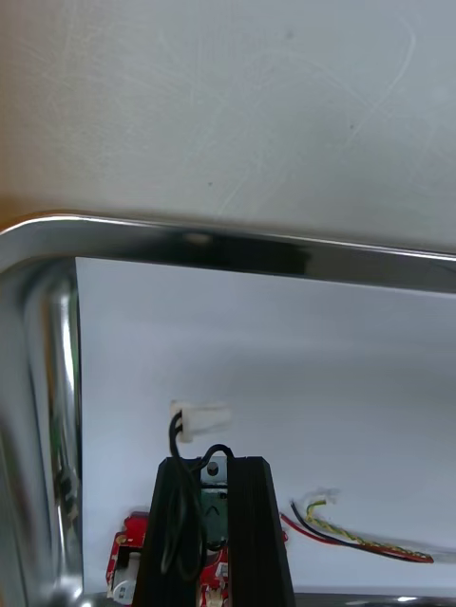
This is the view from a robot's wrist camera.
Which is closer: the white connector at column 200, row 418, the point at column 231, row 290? The point at column 231, row 290
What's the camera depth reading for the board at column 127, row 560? Around 7.1 inches
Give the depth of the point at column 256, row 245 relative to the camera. Around 4.0 inches
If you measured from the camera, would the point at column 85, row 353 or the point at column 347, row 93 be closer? The point at column 347, row 93
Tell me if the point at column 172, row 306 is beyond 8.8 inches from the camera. Nope
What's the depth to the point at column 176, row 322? Around 5.5 inches
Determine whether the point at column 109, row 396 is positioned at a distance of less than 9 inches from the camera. Yep
